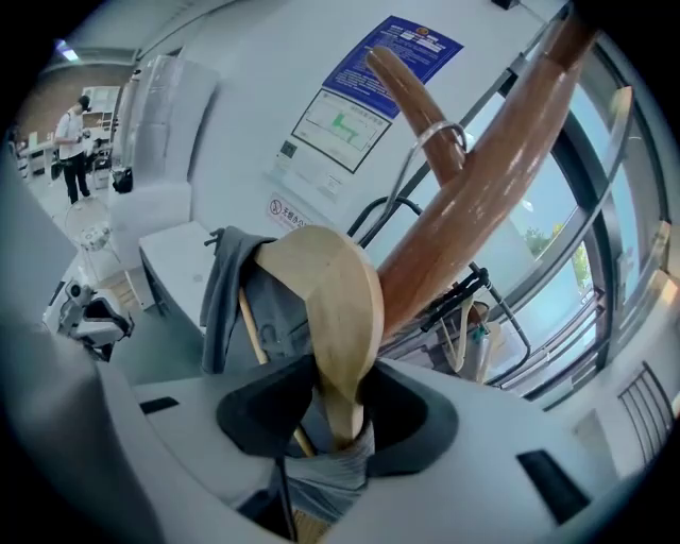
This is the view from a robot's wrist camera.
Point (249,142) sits 0.53 metres from the camera.
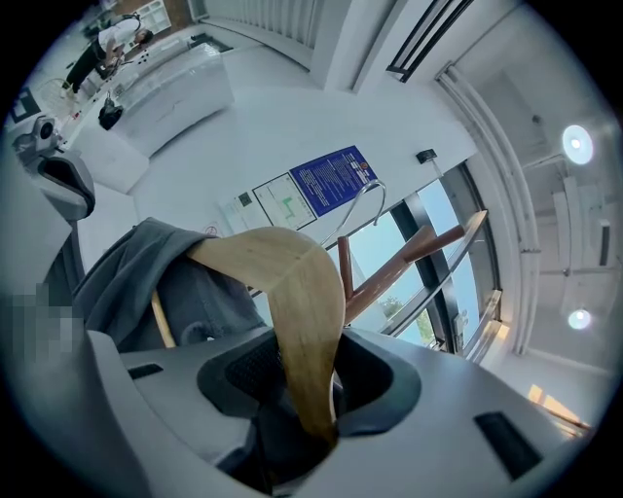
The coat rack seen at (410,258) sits 0.20 metres from the camera.
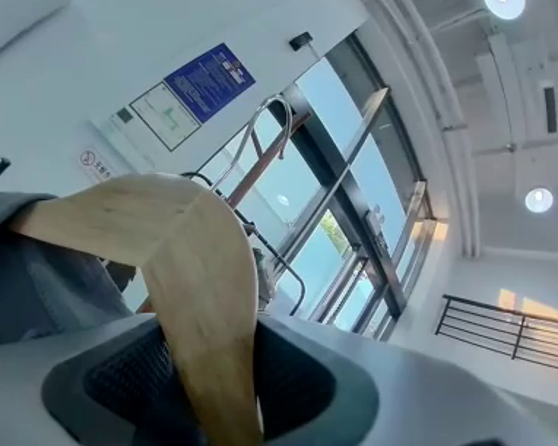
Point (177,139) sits 0.89 metres from the camera.
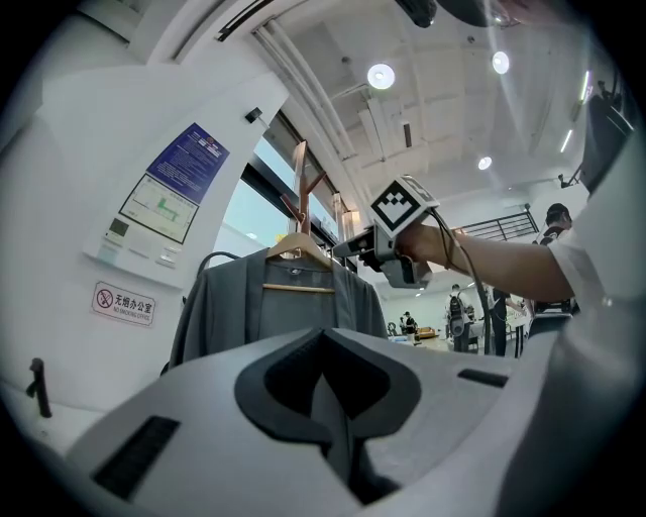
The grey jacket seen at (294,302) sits 0.33 metres from the camera.
